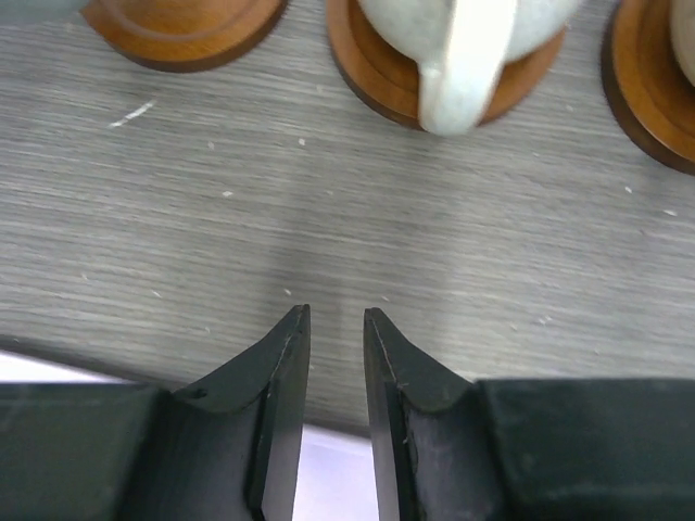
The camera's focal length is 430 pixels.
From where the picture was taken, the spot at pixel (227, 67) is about 8 inches away.
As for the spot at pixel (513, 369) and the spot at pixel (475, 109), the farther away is the spot at pixel (513, 369).
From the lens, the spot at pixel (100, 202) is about 8 inches away.
